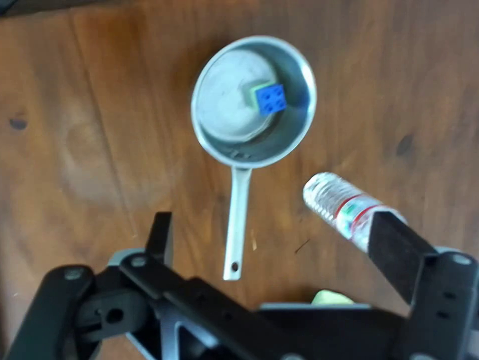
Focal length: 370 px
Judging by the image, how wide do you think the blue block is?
about 3.8 centimeters

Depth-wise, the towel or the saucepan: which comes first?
the saucepan

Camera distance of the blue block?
about 48.6 centimeters

